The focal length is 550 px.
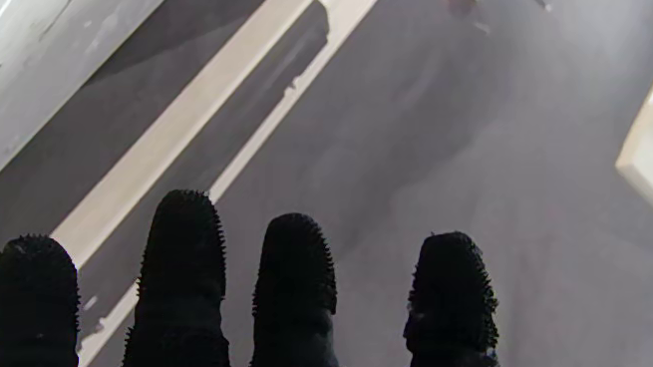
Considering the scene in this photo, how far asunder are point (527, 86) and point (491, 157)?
0.442 ft

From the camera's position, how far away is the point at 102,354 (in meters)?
0.475

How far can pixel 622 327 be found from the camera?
770 mm

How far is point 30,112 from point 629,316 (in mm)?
787

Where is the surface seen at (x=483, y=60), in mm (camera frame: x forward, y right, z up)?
(772, 211, 166)

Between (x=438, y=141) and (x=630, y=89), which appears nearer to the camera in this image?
(x=438, y=141)

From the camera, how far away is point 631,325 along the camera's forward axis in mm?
777

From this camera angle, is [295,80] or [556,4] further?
[556,4]

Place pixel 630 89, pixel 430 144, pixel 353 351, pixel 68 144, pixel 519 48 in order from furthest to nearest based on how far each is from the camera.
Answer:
pixel 630 89 > pixel 519 48 > pixel 430 144 > pixel 353 351 > pixel 68 144

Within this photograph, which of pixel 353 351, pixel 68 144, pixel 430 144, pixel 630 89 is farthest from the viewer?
pixel 630 89

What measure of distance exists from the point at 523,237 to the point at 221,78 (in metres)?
0.436

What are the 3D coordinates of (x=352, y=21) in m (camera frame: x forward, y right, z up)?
(0.688, 0.030, 0.198)

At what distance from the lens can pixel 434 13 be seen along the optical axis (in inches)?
29.59

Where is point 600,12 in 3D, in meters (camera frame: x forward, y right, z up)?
(0.907, 0.428, 0.267)

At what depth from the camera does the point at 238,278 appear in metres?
0.548

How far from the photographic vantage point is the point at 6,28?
0.330 meters

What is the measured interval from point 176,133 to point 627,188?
2.174ft

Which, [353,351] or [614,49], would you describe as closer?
[353,351]

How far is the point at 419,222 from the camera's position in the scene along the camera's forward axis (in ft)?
2.182

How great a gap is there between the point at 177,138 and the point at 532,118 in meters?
0.498

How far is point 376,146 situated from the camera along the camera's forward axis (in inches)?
26.12

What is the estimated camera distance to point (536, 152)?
776 mm

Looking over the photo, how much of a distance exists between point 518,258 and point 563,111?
0.242 meters
